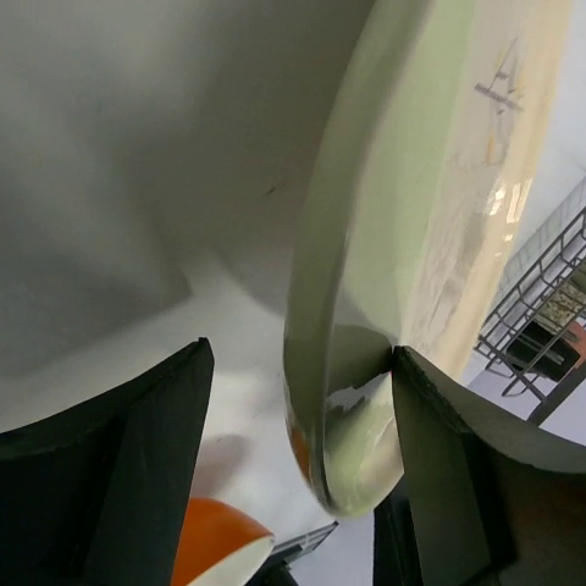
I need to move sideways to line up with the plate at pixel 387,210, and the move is 2.2 centimeters right.
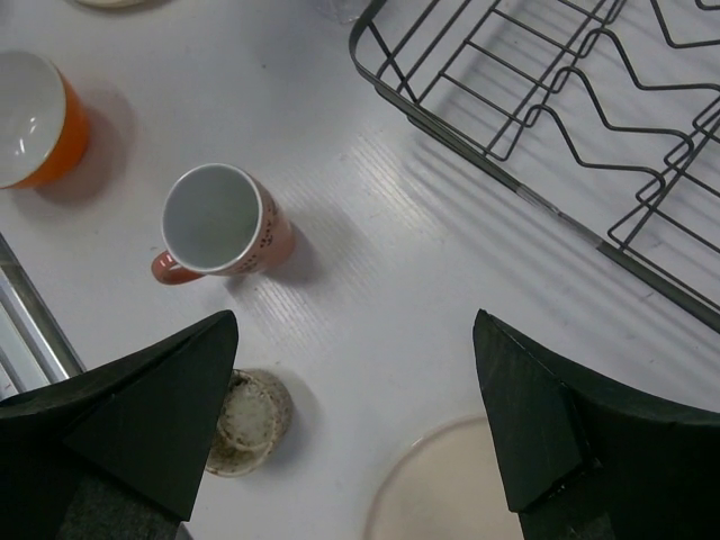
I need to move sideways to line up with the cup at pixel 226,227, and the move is 9.5 centimeters left.
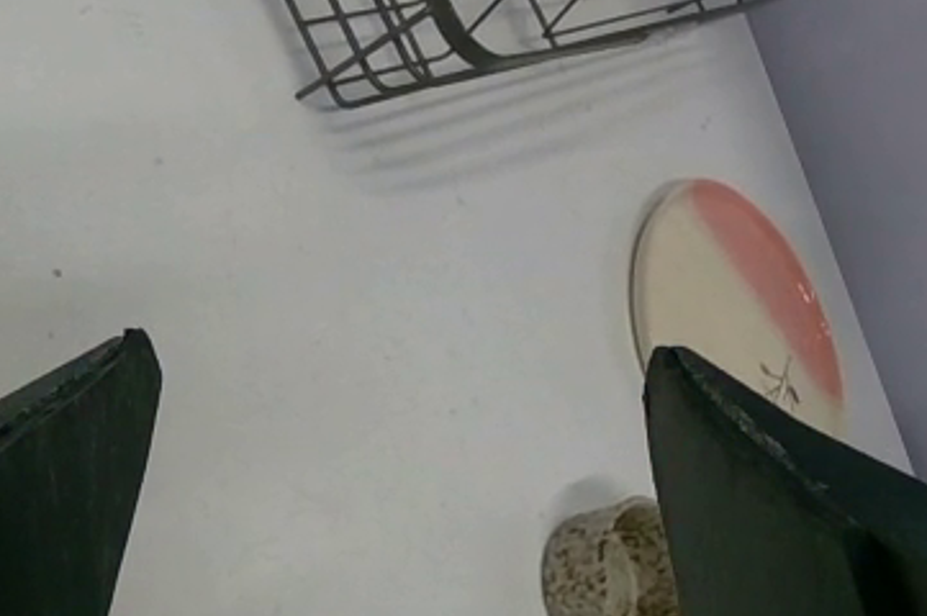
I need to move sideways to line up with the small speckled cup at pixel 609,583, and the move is 7.9 centimeters right.
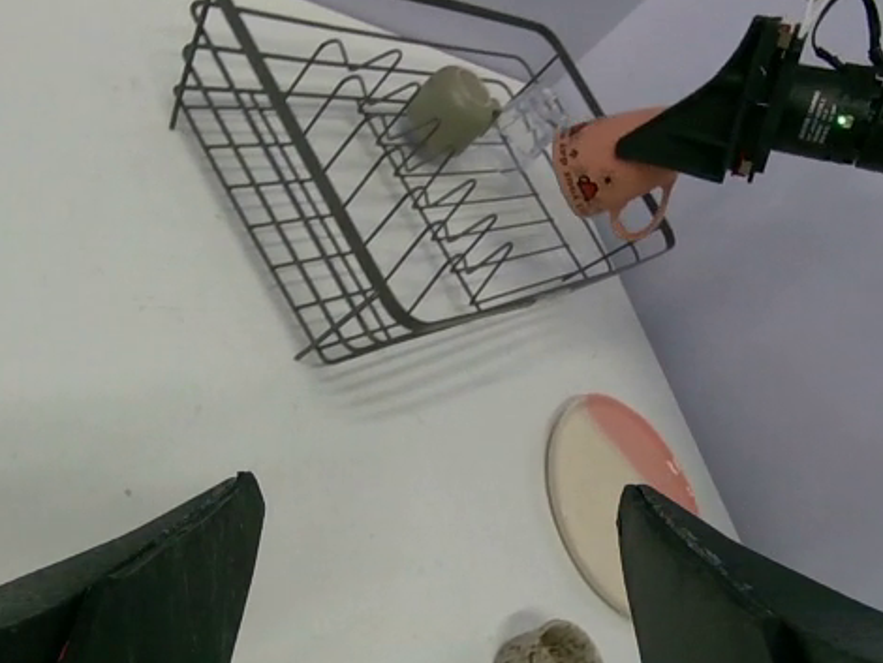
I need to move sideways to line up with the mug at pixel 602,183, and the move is 10.0 centimeters right.
